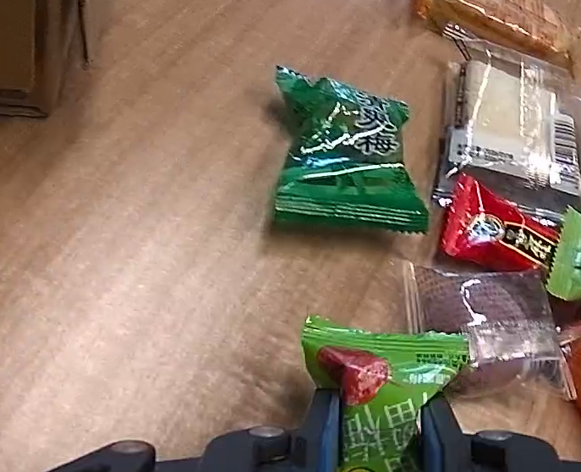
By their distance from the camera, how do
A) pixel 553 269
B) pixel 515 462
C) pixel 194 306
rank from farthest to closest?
pixel 553 269 > pixel 194 306 > pixel 515 462

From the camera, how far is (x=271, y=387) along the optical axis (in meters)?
0.195

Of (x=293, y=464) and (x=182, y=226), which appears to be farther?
(x=182, y=226)

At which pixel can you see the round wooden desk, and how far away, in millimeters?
[49,241], 194 millimeters

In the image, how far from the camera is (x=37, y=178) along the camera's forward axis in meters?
0.203

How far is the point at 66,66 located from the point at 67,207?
0.050 meters

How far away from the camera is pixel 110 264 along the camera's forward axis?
0.197 m

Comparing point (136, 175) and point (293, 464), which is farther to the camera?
point (136, 175)

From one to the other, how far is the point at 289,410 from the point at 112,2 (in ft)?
0.585

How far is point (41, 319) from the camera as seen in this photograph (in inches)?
7.19

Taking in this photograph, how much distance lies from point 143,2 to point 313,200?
0.398 feet

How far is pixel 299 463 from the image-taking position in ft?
0.354

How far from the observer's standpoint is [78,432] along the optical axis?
0.171m

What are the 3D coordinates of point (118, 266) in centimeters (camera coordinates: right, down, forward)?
(-5.5, 1.0, 19.8)

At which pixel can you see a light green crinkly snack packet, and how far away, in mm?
[379,436], 143 mm

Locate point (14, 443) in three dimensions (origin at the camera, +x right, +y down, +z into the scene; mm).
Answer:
(-81, 58, 164)

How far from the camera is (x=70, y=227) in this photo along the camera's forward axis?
0.199m

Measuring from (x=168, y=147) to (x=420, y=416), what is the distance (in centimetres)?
13.4

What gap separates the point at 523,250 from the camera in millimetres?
228
